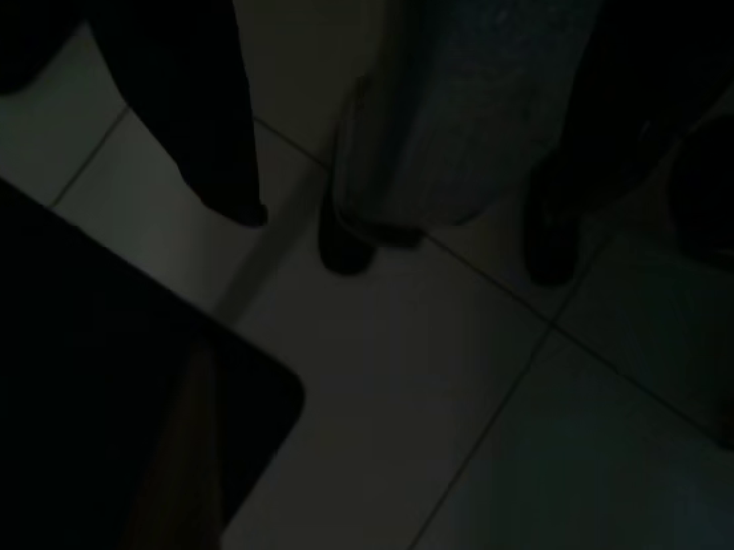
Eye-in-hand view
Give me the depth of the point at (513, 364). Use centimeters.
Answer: around 64.6 cm
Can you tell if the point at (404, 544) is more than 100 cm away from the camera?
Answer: no
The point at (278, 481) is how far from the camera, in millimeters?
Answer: around 619 mm
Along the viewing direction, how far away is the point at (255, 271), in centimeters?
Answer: around 62.3 cm
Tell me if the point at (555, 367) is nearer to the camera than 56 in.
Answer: yes
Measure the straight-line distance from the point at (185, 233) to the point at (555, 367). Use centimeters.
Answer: around 47.8 cm
